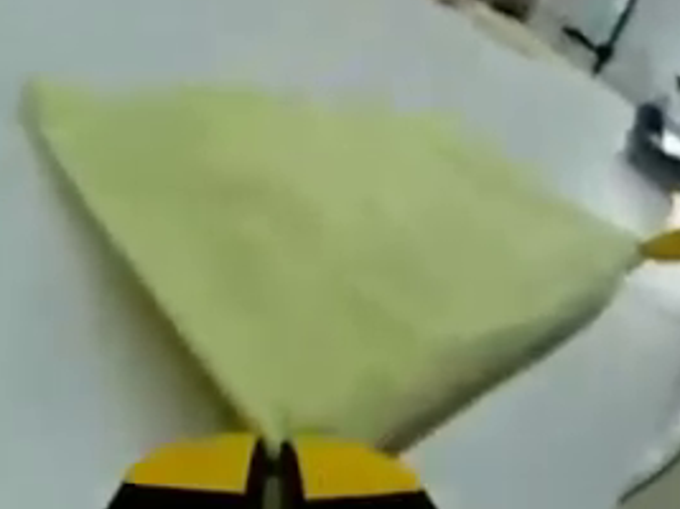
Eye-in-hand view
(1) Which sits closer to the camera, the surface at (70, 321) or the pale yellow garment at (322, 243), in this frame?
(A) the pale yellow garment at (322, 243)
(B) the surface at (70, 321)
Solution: B
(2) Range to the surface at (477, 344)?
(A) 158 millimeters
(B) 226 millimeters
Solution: B
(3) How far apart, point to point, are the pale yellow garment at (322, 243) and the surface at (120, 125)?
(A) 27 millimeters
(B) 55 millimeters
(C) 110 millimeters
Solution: C
